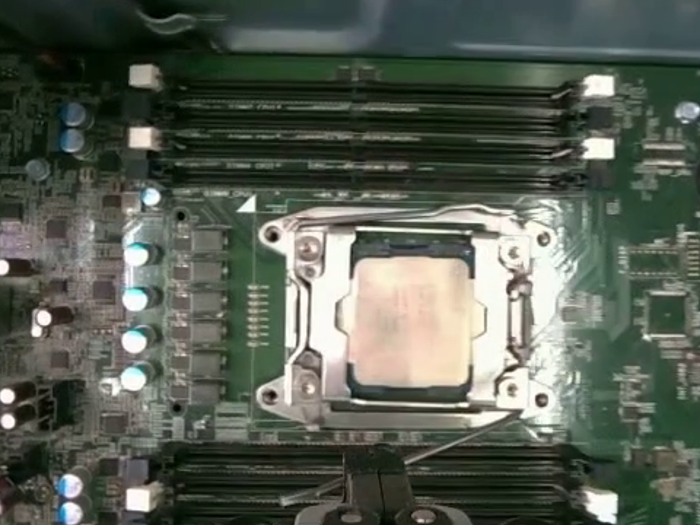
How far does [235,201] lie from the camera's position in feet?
0.652

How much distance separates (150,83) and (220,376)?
9.9 centimetres

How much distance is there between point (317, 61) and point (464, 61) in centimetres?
5.1

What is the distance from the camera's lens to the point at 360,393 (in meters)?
0.198

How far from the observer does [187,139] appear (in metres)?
0.194

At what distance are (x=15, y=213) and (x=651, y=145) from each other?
0.223 m

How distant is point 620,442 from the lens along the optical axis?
20.5 centimetres

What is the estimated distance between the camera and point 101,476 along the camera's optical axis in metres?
0.197

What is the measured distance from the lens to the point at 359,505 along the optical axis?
0.413 ft

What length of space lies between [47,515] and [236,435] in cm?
7.0

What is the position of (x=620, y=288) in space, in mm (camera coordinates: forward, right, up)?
(205, 95, -9)

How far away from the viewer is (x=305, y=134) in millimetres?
199

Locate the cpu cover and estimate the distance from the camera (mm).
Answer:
[311, 330], 195 mm

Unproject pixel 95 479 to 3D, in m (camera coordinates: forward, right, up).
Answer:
(0.197, -0.087, -0.074)

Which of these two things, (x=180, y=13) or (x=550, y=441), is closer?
(x=180, y=13)

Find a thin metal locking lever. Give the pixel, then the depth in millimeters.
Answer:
(463, 439), 201 millimeters

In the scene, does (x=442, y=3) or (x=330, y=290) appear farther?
(x=330, y=290)

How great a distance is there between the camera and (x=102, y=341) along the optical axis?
19.7cm

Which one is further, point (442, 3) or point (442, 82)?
point (442, 82)
